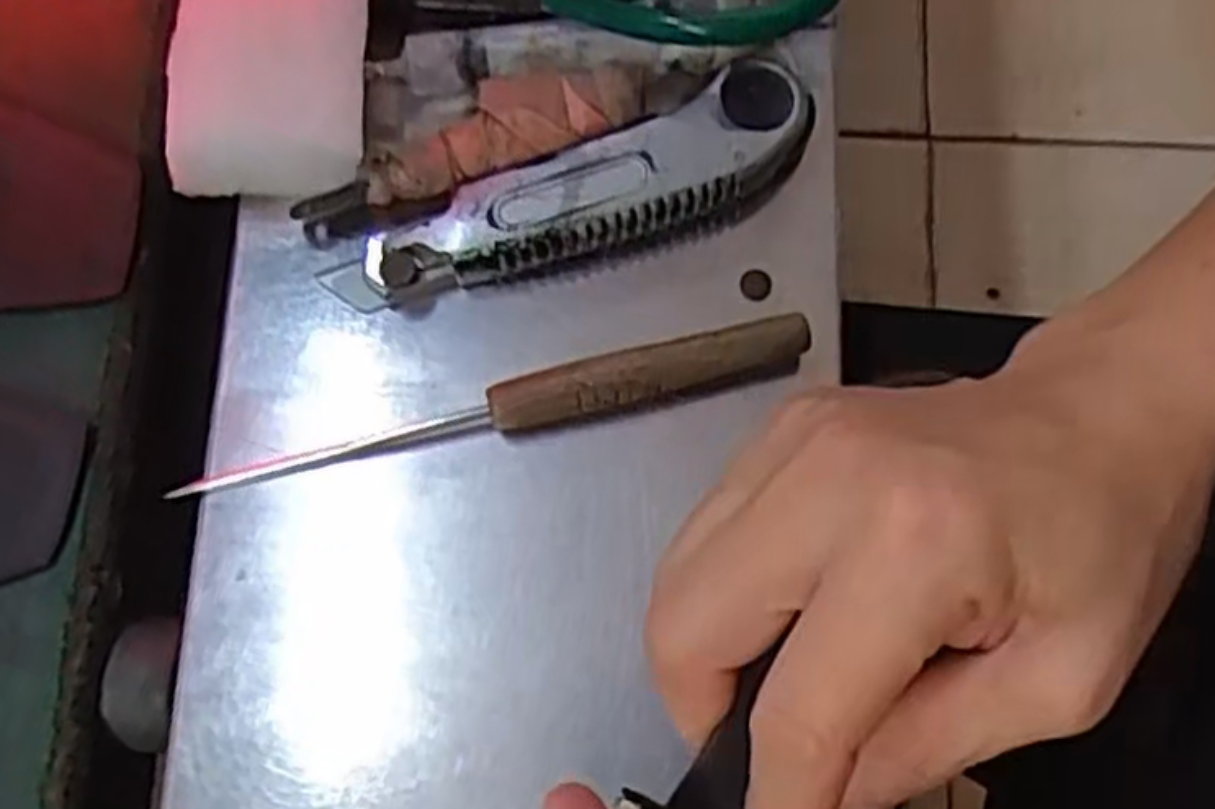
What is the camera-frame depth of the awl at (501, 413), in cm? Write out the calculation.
Edge pixels: (176, 488), (811, 343)
True span parallel to the image plane ≈ 20.2 cm
Span in the image = √((811 - 176)² + (488 - 343)²) = 651 px
Focal length ≈ 1150 px
Depth = focal length × true span / span in the image = 1150 × 20.2 / 651 = 35.7 cm
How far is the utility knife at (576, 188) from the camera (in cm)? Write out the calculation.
Edge pixels: (353, 310), (814, 97)
True span parallel to the image plane ≈ 16.4 cm
Span in the image = √((814 - 353)² + (310 - 97)²) = 508 px
Depth = focal length × true span / span in the image = 1150 × 16.4 / 508 = 37.1 cm
